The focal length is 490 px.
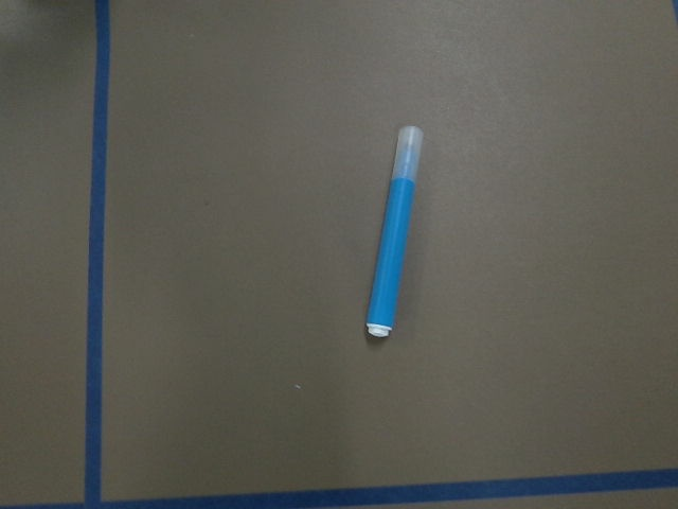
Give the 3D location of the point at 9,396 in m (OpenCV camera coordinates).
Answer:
(-0.210, 0.091, 0.309)

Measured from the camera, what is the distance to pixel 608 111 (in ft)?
1.072

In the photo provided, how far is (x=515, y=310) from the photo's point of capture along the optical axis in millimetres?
304

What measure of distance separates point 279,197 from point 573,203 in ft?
0.631

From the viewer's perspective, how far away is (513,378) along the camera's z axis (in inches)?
11.67

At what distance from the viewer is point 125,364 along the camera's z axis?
310 millimetres

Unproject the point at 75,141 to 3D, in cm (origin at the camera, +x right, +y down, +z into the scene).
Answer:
(-18.0, -7.6, 33.4)

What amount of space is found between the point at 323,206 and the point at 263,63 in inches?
4.39

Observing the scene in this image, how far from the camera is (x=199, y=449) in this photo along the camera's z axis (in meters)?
0.301

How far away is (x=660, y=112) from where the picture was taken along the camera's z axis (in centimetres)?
32.6

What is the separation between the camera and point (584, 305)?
30.3 cm

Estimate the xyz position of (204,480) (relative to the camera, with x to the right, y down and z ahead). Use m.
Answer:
(-0.082, 0.139, 0.298)

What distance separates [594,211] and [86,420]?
34.9 centimetres

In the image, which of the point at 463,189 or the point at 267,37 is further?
the point at 267,37

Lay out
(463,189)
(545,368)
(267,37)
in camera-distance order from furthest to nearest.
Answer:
(267,37) > (463,189) > (545,368)

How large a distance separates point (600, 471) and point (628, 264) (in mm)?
126

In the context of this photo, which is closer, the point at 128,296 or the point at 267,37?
the point at 128,296

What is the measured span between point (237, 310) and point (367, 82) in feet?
0.579

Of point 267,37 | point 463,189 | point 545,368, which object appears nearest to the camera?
point 545,368

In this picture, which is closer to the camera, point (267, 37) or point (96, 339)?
point (96, 339)

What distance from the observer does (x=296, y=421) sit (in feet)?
0.988

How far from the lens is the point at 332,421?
30.0cm

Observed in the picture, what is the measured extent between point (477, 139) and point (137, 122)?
0.759ft
